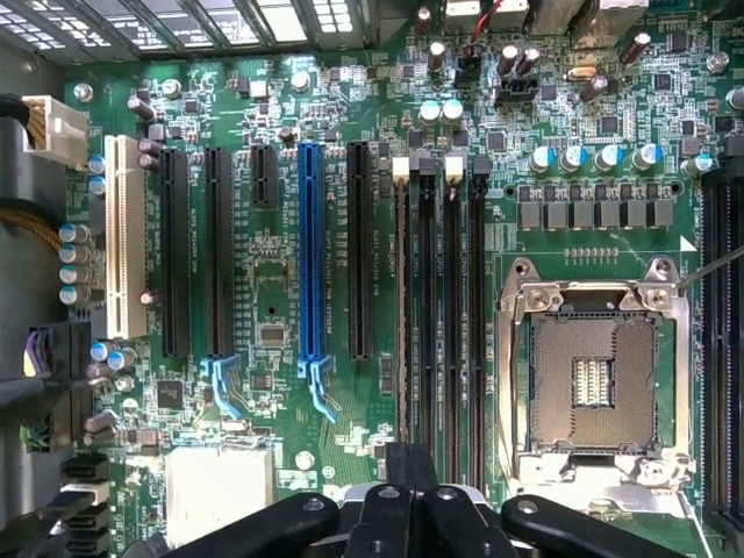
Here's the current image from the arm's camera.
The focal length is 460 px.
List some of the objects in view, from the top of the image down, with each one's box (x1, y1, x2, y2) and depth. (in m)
1. cylindrical capacitor: [414, 6, 432, 36]; 0.182 m
2. cylindrical capacitor: [618, 33, 651, 65]; 0.182 m
3. cylindrical capacitor: [428, 42, 445, 72]; 0.182 m
4. cylindrical capacitor: [496, 45, 518, 77]; 0.180 m
5. cylindrical capacitor: [515, 48, 539, 76]; 0.179 m
6. cylindrical capacitor: [579, 74, 609, 102]; 0.177 m
7. cylindrical capacitor: [127, 95, 156, 122]; 0.192 m
8. cylindrical capacitor: [419, 100, 441, 127]; 0.186 m
9. white expansion slot: [105, 135, 148, 339]; 0.190 m
10. black expansion slot: [346, 142, 372, 359]; 0.189 m
11. cylindrical capacitor: [593, 145, 623, 172]; 0.180 m
12. cylindrical capacitor: [559, 145, 587, 173]; 0.181 m
13. cylindrical capacitor: [528, 146, 555, 173]; 0.182 m
14. black expansion slot: [205, 148, 235, 357]; 0.196 m
15. black expansion slot: [159, 149, 191, 357]; 0.194 m
16. cylindrical capacitor: [58, 223, 91, 244]; 0.199 m
17. cylindrical capacitor: [58, 243, 91, 264]; 0.199 m
18. cylindrical capacitor: [59, 264, 91, 285]; 0.199 m
19. cylindrical capacitor: [107, 348, 137, 371]; 0.198 m
20. cylindrical capacitor: [85, 409, 117, 434]; 0.204 m

